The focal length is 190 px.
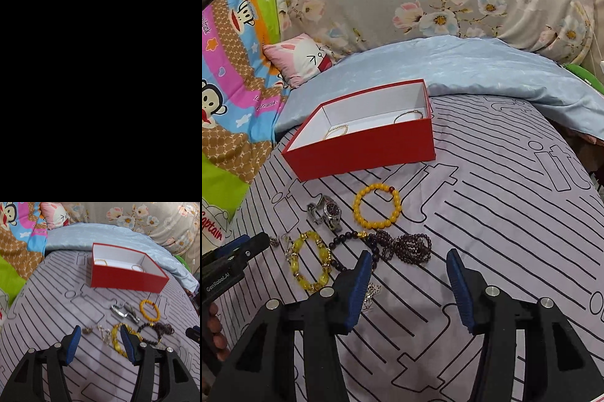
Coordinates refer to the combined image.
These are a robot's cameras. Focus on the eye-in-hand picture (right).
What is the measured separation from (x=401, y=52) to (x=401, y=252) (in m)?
0.929

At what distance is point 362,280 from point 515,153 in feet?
0.841

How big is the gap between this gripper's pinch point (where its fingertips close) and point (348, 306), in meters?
0.064

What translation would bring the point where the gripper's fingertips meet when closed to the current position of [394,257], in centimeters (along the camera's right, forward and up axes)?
(-1.4, 6.1, -1.6)

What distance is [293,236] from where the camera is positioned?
231mm

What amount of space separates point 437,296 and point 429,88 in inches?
15.80

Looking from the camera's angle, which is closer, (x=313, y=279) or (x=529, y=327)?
(x=529, y=327)

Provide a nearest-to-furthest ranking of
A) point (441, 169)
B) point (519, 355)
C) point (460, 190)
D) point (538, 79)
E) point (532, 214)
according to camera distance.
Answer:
point (519, 355)
point (532, 214)
point (460, 190)
point (441, 169)
point (538, 79)

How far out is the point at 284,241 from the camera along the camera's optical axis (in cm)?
22.9

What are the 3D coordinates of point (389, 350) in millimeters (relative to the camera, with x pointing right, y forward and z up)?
(-13, 131, -131)

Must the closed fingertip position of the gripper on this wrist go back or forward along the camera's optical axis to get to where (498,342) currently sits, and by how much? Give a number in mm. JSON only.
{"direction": "back", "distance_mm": 82}

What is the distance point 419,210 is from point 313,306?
0.538ft

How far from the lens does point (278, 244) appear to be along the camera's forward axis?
0.228m

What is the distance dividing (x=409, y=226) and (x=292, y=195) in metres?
0.208

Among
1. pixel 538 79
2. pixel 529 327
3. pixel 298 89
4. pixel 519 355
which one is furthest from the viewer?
pixel 298 89

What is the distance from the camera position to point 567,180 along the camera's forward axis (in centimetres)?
18.9

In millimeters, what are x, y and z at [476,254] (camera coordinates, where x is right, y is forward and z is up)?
(70, 170, -51)

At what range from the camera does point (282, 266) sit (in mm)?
206

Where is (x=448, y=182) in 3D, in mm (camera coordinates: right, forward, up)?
(56, 230, 23)

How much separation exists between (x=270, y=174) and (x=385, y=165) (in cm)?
27.2

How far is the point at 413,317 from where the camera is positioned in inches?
5.83

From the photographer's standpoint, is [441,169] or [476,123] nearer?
[441,169]

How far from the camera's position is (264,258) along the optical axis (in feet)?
0.722

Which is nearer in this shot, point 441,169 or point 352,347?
point 352,347

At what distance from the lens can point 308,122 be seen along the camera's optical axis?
0.317 m

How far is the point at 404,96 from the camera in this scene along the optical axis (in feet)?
1.139

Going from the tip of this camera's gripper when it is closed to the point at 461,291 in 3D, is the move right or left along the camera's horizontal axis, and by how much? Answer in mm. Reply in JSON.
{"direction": "right", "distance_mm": 23}
